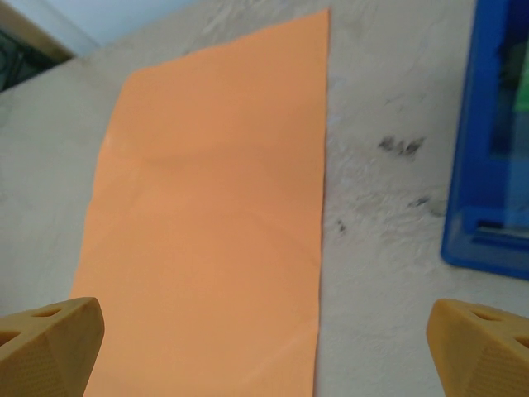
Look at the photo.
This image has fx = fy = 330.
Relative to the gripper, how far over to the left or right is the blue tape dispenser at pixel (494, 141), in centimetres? 11.4 centimetres right.
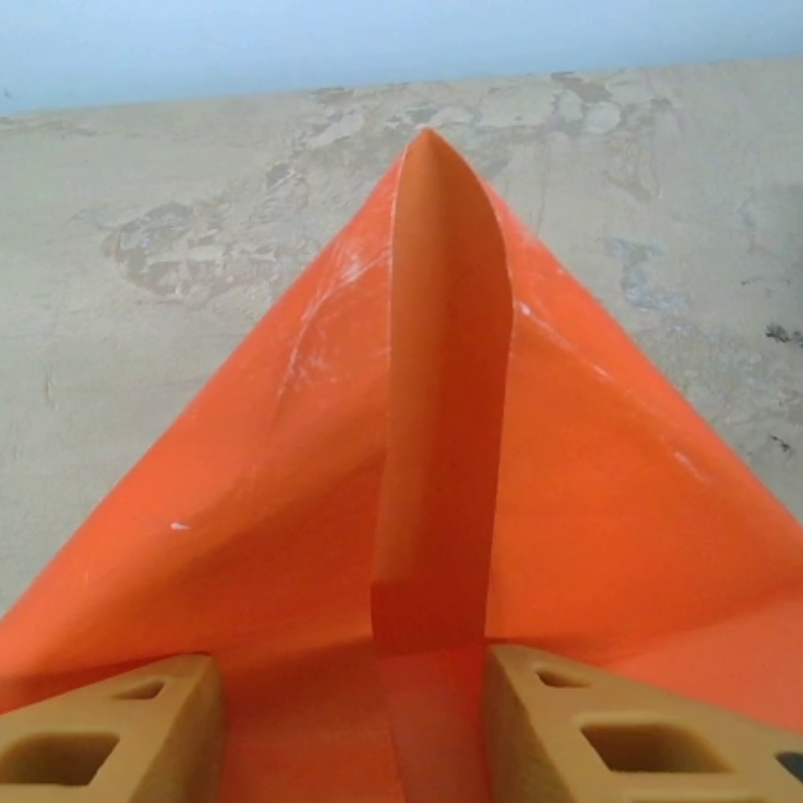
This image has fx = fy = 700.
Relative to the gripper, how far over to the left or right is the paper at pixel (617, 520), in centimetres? 3.4 centimetres right.
